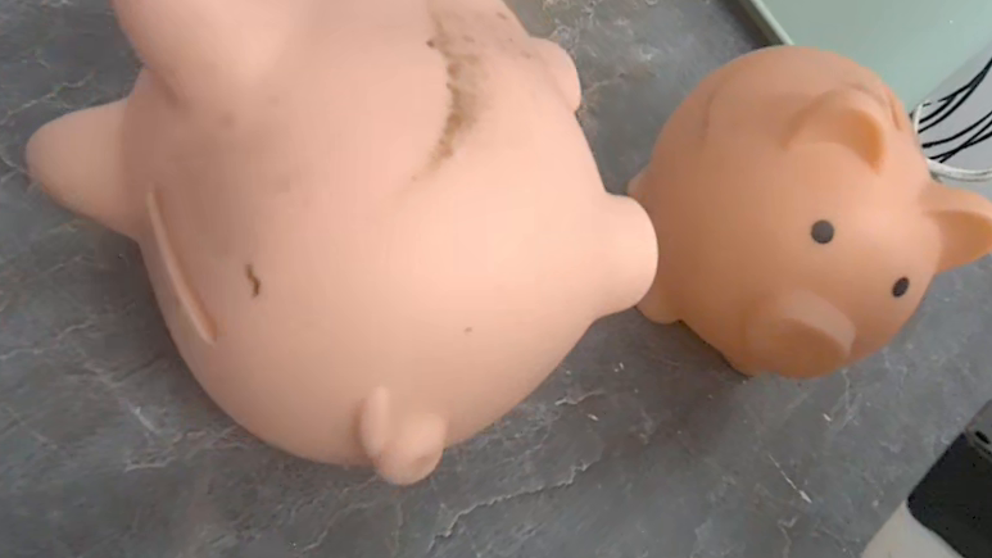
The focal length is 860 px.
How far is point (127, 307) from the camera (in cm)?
21.3
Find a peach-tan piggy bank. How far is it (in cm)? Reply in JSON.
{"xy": [340, 168], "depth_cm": 15.1}
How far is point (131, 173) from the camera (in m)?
0.169
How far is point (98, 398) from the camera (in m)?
0.199
